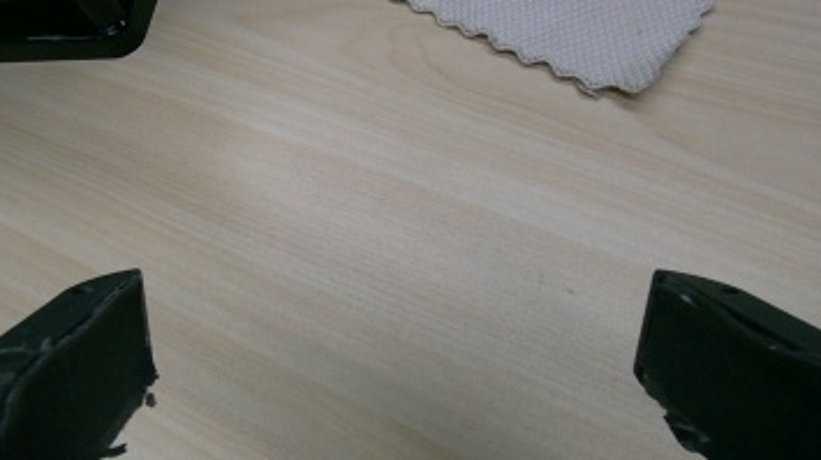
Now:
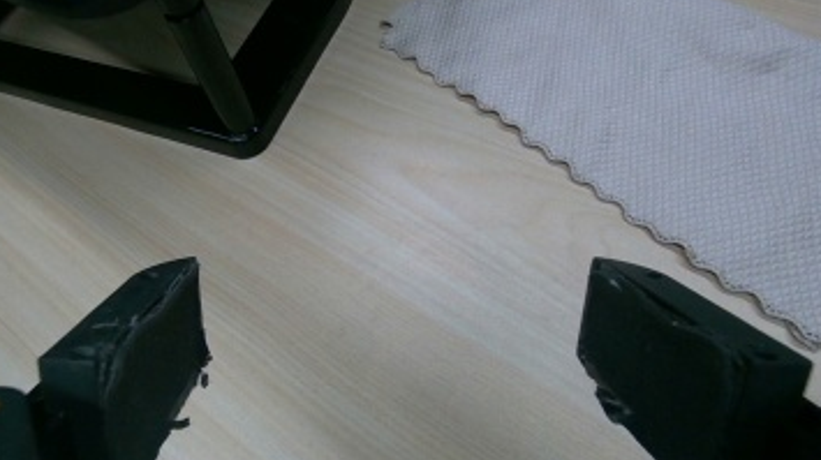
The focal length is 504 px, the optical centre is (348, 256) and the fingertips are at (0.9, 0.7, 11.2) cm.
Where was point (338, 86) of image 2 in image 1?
out of view
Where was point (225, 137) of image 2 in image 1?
[91, 37]
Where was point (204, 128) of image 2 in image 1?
[63, 34]
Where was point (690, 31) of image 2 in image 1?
out of view
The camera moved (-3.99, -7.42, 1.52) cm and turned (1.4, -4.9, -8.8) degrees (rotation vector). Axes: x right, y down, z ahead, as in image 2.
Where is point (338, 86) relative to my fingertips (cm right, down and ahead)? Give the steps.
In image 1: out of view, so can't triangulate
Depth: about 25.9 cm
Right of the camera = (x - centre x) * depth / focal length = (338 - 348) * 25.9 / 504 = -0.5 cm
Down from the camera = (y - centre y) * depth / focal length = (86 - 256) * 25.9 / 504 = -8.7 cm
Offset = (right, down, depth) - fingertips = (-0.5, -8.7, 25.9) - (0.9, 0.7, 11.2) = (-1.4, -9.4, 14.7) cm
If I closed now, would that point be between the fingertips? no
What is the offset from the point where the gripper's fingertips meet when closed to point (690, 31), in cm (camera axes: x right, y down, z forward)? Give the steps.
In image 1: out of view, so can't triangulate
Depth: about 24.2 cm
Right of the camera: about 16.6 cm
Down from the camera: about -10.9 cm
Offset = (right, down, depth) - fingertips = (16.6, -10.9, 24.2) - (0.9, 0.7, 11.2) = (15.7, -11.6, 13.0) cm
If I closed now, would that point be between the fingertips? no
